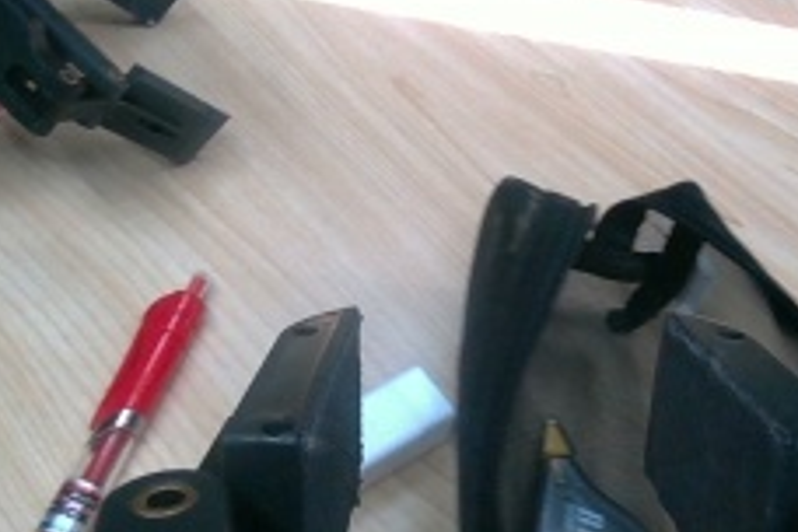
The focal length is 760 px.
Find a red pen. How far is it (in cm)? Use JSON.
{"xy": [120, 421], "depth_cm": 21.1}
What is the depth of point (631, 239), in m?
0.227
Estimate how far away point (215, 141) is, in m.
0.289
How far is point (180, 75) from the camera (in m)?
0.309
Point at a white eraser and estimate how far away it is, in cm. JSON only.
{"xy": [400, 421], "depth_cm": 21.4}
